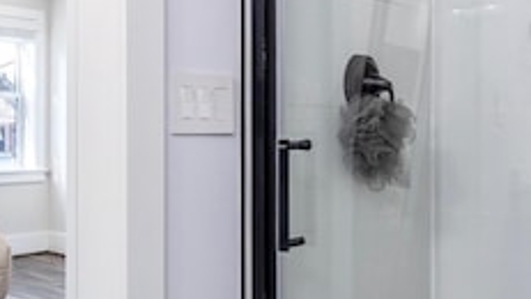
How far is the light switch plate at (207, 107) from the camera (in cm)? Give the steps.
Edges: (168, 103), (237, 103)
Actual size: about 14.0 cm
Apparent size = 237 - 168 = 69 px
Focal length: about 740 px
Depth = focal length * actual size / apparent size = 740 * 14.0 / 69 = 150.1 cm
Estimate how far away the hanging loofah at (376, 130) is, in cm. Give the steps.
Edges: (375, 60), (366, 185)
Actual size: about 31.3 cm
Apparent size = sqrt((375 - 366)^2 + (185 - 60)^2) = 125 px
Depth = focal length * actual size / apparent size = 740 * 31.3 / 125 = 185.3 cm
